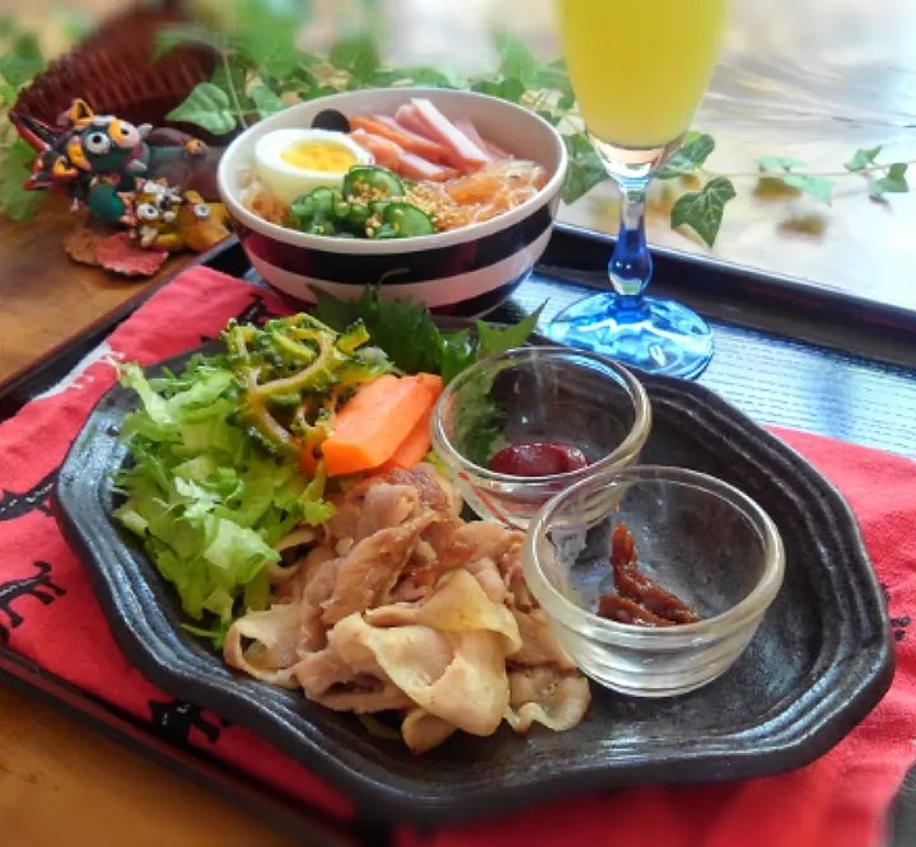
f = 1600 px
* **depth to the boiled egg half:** 69 cm
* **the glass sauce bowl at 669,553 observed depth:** 54 cm
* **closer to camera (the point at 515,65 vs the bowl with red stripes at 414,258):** The bowl with red stripes at 414,258
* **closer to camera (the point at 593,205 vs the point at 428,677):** The point at 428,677
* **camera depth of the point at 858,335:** 65 cm
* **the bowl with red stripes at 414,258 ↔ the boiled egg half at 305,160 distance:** 10 cm
